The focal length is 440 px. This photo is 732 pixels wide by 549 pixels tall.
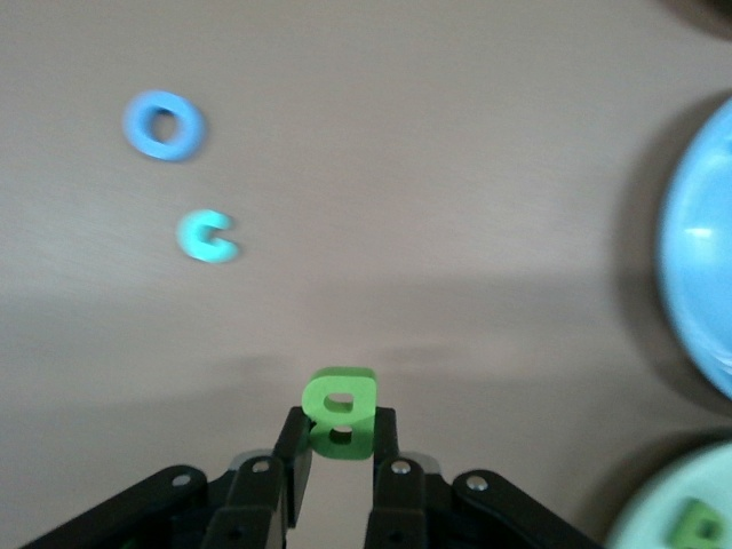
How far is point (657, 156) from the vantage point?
25.1 centimetres

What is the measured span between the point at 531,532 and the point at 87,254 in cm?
22.7

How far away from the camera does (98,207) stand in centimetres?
22.0

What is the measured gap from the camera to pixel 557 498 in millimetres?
250

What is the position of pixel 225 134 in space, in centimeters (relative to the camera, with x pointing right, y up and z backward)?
(-7.3, 7.4, -22.5)

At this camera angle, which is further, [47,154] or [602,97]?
[602,97]

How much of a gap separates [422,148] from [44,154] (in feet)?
0.624

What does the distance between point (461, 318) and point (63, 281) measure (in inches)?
8.07

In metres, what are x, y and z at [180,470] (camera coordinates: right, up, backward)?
(-0.048, -0.049, -0.112)

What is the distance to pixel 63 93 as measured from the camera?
0.217 m

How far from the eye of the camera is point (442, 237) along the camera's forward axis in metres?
0.239

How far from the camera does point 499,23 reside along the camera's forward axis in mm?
239

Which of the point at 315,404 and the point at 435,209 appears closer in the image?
the point at 315,404

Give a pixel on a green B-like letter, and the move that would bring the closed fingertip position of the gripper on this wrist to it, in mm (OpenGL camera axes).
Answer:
[340,411], offset (0, 17, 12)

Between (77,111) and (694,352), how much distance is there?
35.1cm

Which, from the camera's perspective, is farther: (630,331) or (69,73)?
(630,331)

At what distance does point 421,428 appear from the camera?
0.241 metres

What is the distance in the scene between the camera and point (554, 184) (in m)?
0.245
